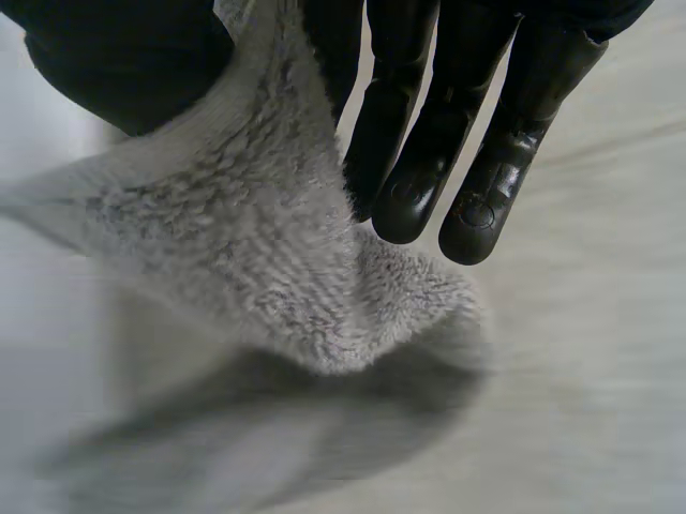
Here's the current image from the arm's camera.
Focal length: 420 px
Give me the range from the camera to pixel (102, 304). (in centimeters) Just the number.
57.6
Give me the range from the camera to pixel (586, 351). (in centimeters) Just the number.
52.3
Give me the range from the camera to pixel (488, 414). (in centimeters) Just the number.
51.0
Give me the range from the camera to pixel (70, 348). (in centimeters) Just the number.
55.9
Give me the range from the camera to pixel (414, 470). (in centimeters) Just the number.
49.7
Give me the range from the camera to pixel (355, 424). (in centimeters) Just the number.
51.6
